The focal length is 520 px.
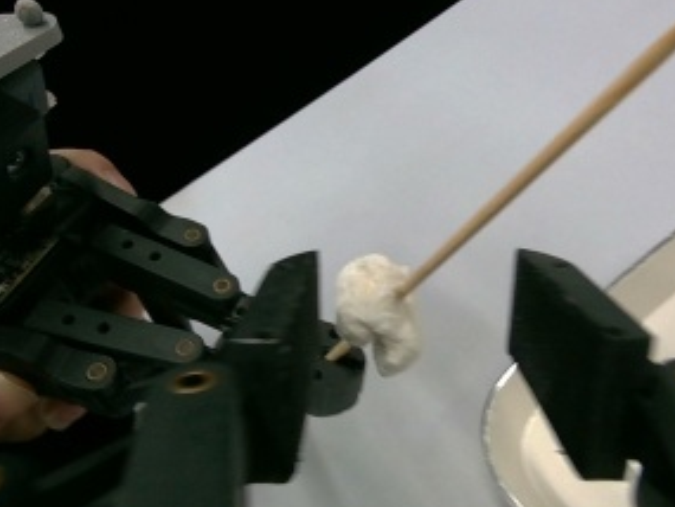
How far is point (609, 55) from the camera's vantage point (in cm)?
29.0

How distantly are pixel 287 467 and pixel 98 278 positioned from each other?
4.49 inches

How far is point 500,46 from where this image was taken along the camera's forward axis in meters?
0.363

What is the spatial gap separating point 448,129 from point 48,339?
0.252m

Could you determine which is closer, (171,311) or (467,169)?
(171,311)

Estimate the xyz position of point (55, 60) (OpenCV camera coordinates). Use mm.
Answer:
(-421, -290, 802)

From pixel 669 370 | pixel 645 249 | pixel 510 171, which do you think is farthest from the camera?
pixel 510 171

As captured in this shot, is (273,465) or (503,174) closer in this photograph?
(273,465)

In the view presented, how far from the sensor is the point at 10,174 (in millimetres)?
136

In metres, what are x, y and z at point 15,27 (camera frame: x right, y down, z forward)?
(-0.072, -0.051, 0.121)

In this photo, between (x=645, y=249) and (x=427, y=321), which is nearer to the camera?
(x=645, y=249)

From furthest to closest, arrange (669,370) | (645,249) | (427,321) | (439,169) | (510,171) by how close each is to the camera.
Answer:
(439,169)
(510,171)
(427,321)
(645,249)
(669,370)

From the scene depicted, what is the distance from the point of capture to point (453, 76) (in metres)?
0.366

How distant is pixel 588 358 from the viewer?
7.0 cm

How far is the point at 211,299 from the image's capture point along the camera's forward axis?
0.499 ft

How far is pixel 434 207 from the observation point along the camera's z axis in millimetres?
273

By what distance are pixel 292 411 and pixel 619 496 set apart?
115mm

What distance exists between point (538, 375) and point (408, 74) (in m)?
0.356

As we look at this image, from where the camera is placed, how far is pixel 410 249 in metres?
0.259

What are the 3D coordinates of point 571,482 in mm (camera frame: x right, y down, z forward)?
(70, 68, 148)

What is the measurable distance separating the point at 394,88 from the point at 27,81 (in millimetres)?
303

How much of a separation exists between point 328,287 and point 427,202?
0.071m

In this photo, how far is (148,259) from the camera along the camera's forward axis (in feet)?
0.516
